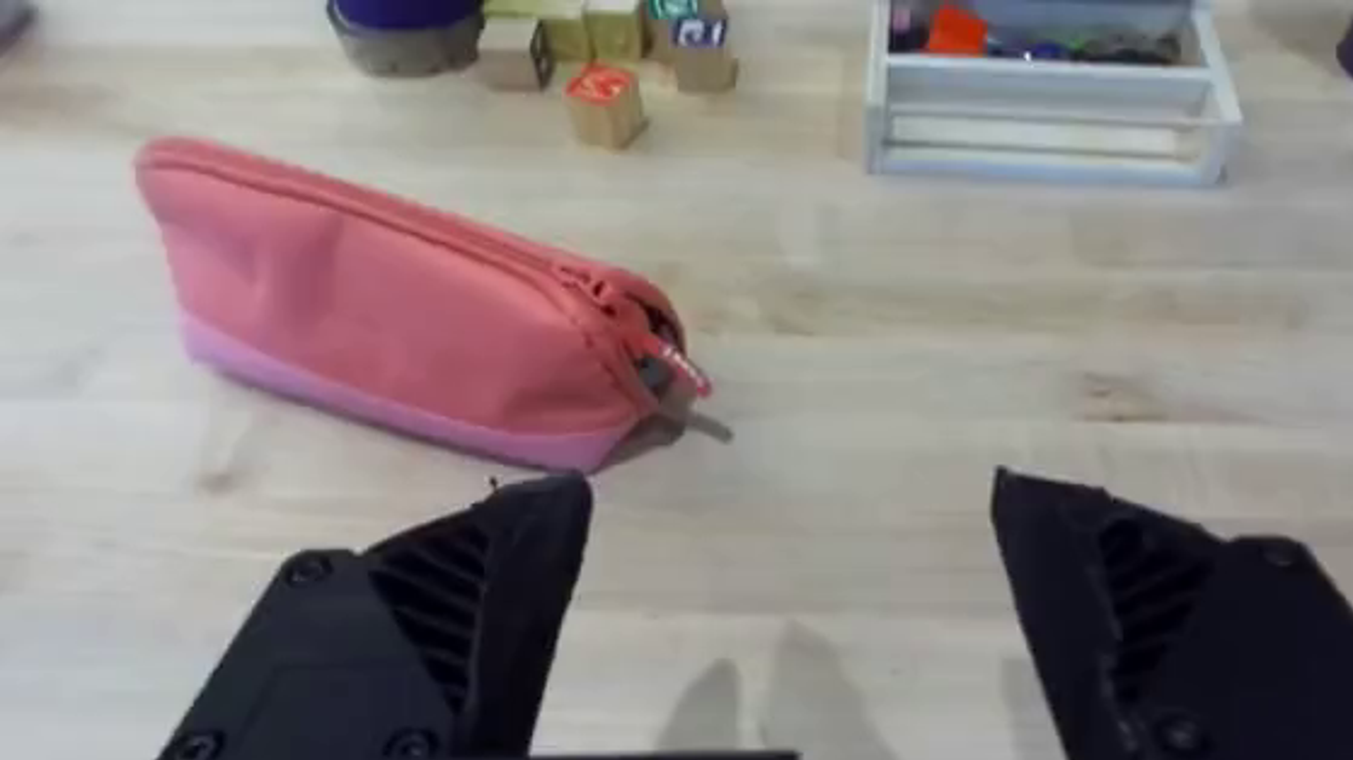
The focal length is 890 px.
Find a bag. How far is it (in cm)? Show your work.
Location: (400, 301)
Opposite edges: (163, 241), (687, 406)
Apparent size = sqrt((687 - 163)^2 + (406 - 241)^2) = 549 px
True size: about 22.1 cm
Depth = focal length * true size / apparent size = 890 * 22.1 / 549 = 35.8 cm
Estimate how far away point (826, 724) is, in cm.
31.1
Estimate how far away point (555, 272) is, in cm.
31.3
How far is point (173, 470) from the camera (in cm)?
37.1
